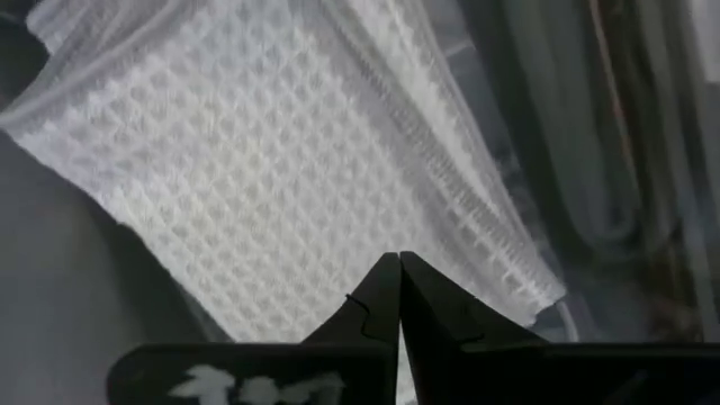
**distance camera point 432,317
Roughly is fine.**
69 millimetres

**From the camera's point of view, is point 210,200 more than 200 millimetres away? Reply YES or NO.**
NO

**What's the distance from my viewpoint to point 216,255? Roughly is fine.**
129 millimetres

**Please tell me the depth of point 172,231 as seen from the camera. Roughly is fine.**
128 millimetres

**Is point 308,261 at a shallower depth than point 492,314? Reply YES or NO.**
NO

